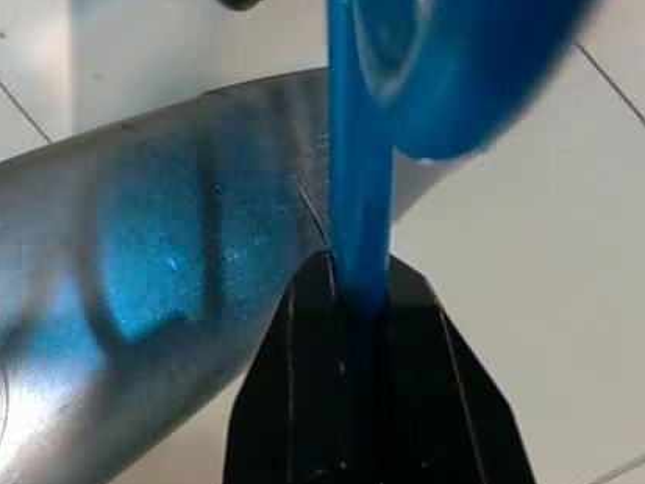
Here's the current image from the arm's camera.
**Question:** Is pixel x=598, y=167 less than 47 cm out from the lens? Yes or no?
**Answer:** No

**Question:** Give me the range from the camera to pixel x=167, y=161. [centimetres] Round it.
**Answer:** 15

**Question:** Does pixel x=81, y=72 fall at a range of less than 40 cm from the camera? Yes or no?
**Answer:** No

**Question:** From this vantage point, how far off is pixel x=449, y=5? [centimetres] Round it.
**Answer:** 7

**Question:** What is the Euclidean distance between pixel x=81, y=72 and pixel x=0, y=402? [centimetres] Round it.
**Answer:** 78

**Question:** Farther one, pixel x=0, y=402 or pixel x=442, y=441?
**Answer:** pixel x=0, y=402

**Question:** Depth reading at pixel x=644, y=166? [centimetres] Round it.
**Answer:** 67

